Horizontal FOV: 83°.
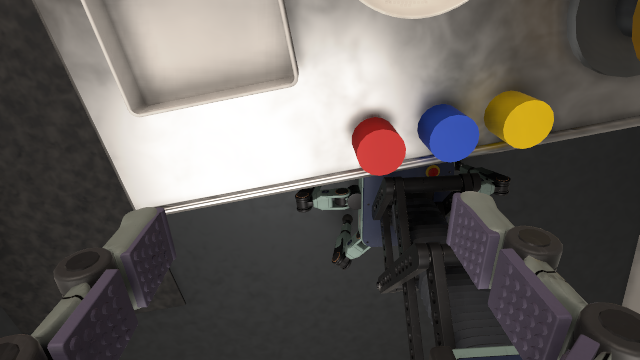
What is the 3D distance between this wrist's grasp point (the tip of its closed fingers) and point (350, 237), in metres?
1.39

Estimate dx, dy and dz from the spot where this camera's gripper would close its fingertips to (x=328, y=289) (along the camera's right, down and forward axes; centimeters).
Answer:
(4.6, 52.9, 165.7)

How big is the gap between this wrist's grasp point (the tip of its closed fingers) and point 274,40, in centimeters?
39.1

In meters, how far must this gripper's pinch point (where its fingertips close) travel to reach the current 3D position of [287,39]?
0.34

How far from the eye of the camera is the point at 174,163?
0.55 metres

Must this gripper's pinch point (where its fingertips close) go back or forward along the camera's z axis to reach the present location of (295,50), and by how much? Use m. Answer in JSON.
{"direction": "forward", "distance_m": 0.346}

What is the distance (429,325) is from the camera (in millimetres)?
1938

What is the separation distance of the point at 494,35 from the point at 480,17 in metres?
0.03

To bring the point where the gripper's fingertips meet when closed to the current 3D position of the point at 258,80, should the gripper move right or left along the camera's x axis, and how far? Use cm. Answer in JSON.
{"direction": "left", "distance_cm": 8.0}

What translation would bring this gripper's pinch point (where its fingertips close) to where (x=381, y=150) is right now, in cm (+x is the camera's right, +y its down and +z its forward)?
(8.7, -5.7, 35.2)

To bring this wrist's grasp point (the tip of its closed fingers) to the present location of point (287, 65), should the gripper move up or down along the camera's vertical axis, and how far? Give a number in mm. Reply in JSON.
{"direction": "up", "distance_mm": 171}

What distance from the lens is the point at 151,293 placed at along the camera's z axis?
0.12 m

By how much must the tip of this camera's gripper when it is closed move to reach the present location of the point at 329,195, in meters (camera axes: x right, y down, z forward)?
(0.037, 0.038, 1.130)

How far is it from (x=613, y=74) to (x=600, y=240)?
161.7 cm

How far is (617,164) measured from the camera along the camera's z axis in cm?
156.0

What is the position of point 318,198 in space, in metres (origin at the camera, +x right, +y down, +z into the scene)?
(-0.005, 0.065, 1.274)

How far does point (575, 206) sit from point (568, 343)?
1914 mm

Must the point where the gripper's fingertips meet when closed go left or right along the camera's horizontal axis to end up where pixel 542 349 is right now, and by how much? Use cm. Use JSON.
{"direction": "right", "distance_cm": 5.7}

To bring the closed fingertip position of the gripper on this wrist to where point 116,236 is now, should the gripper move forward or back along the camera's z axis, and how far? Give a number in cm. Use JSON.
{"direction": "back", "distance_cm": 2.3}

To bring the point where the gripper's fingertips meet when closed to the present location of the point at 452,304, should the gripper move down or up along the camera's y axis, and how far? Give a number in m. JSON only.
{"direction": "down", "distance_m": 0.248}
